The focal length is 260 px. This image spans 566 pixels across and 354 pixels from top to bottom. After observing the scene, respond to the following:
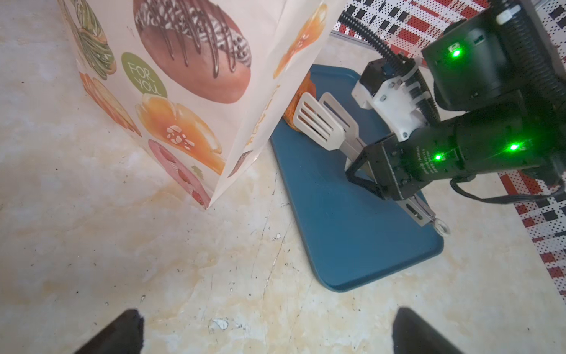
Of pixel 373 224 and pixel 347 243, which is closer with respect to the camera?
pixel 347 243

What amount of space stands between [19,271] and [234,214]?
8.25 inches

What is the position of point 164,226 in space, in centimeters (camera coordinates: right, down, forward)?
(-13.6, 5.3, 28.8)

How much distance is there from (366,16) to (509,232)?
1.865 feet

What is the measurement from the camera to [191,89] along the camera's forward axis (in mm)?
169

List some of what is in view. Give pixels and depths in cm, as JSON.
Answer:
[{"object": "flat blue tray", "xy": [352, 236], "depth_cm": 38.9}]

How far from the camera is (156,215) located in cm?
28.9

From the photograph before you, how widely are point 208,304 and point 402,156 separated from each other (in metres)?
0.260

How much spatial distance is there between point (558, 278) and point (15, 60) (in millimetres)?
1040

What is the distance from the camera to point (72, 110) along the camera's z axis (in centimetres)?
29.8

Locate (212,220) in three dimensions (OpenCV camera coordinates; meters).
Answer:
(-0.087, 0.050, 0.315)

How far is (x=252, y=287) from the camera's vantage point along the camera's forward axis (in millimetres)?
302

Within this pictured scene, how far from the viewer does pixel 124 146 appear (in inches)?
12.07

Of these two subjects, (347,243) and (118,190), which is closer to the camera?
(118,190)

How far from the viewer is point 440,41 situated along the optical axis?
8.35 inches

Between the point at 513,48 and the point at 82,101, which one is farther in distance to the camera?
the point at 82,101

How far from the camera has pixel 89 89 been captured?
0.299m

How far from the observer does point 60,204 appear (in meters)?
0.254
